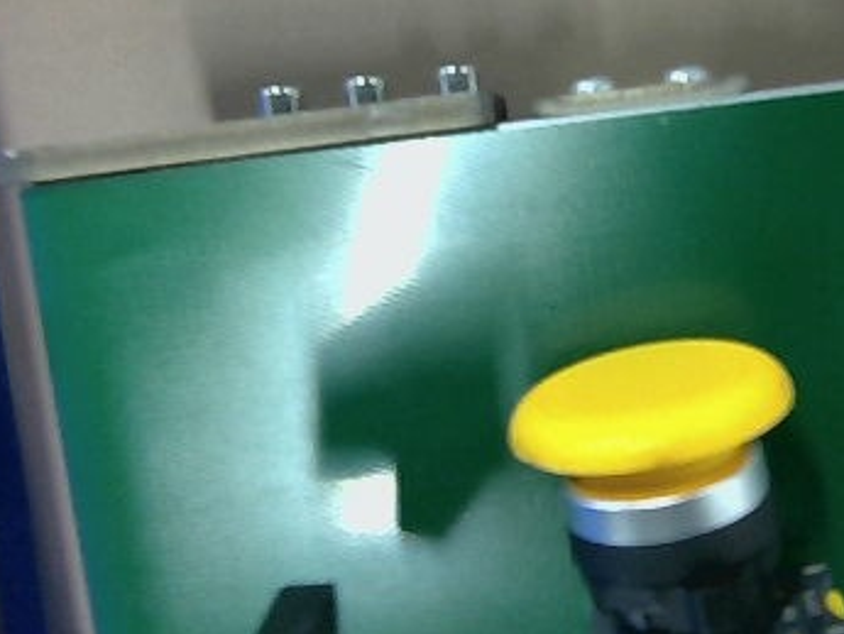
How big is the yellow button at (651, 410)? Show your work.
Actual span ≈ 4.3 cm
Edges: (510, 427), (794, 393)
Apparent span = √((794 − 510)² + (427 − 393)²) = 286 px
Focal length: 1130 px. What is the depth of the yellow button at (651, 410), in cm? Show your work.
Depth = focal length × actual span ÷ apparent span = 1130 × 4.3 ÷ 286 = 17.0 cm
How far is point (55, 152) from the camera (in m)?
0.175
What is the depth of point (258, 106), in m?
0.244
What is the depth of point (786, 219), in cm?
17.1
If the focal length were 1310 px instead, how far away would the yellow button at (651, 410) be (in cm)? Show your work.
Depth = focal length × actual span ÷ apparent span = 1310 × 4.3 ÷ 286 = 19.7 cm
